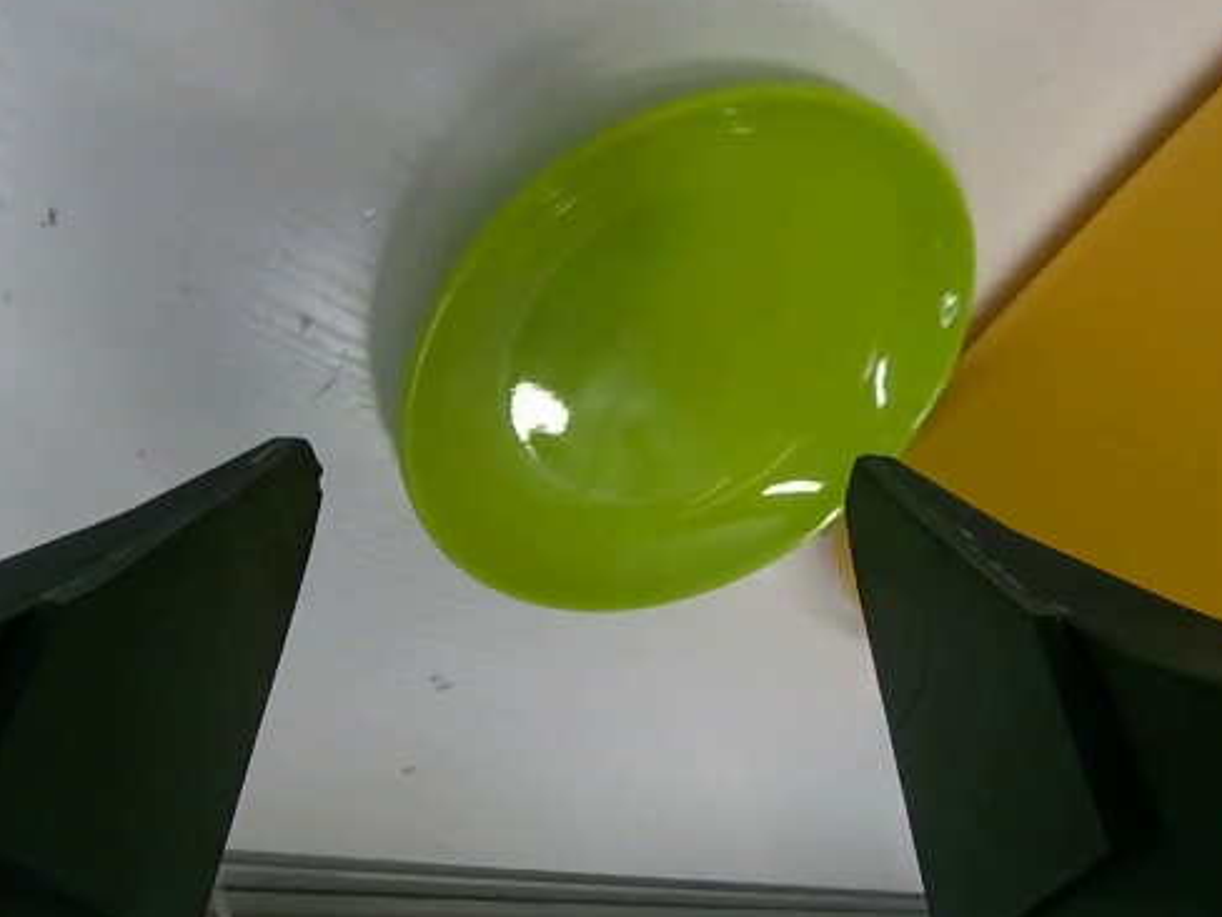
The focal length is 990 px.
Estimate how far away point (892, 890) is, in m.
0.53
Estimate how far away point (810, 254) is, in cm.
24.0
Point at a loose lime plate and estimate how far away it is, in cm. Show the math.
Location: (692, 349)
Edges: (463, 567), (907, 122)
Span in the image = sqrt((907 - 463)**2 + (567 - 122)**2) = 629 px
Physical span ~ 14.7 cm
Depth = focal length * physical span / span in the image = 990 * 14.7 / 629 = 23.1 cm
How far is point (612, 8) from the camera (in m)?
0.19
